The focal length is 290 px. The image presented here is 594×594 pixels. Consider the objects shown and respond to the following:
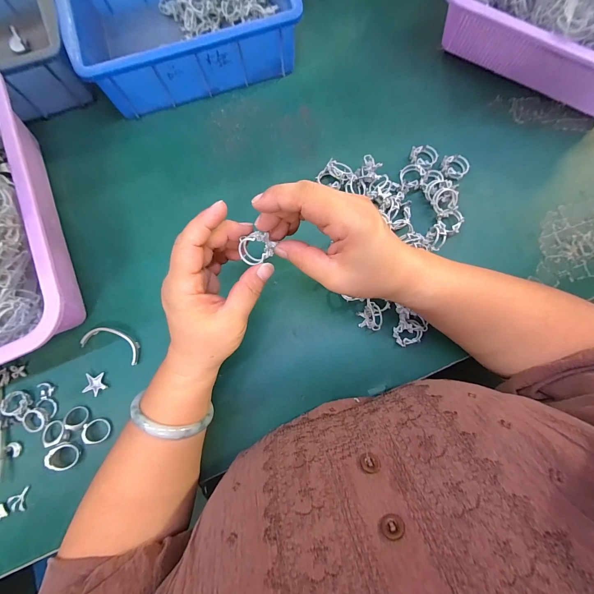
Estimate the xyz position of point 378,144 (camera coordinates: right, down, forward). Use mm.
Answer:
(97, -182, 349)

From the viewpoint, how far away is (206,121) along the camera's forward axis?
0.365 m

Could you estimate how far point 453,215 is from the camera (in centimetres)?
32.3

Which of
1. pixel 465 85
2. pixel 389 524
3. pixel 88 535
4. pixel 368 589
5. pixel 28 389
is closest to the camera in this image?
pixel 368 589

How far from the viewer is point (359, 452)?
0.203 meters

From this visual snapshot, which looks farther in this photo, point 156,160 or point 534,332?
point 156,160

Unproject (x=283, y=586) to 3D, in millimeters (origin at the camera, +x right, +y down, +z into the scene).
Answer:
(-7, 148, 150)

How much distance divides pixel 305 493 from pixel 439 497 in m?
0.080

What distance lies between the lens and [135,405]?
24.9 cm

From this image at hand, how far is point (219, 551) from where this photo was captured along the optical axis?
6.89 inches

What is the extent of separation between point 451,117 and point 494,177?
93 millimetres

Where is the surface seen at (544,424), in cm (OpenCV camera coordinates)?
(15.6, 8.0, 18.5)

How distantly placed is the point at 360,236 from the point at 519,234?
251mm

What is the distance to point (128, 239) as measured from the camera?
341mm

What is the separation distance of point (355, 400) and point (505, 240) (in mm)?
243

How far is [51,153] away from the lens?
0.362m

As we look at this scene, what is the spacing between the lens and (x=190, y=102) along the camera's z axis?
370 millimetres

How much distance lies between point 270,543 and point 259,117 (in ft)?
1.363

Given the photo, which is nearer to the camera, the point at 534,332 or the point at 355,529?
the point at 355,529

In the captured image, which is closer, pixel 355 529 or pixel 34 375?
pixel 355 529

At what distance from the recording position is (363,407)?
0.805 feet

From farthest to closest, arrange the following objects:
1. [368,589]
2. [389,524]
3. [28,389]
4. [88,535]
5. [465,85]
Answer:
[465,85] > [28,389] > [88,535] > [389,524] > [368,589]

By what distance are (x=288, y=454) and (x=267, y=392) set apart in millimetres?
94
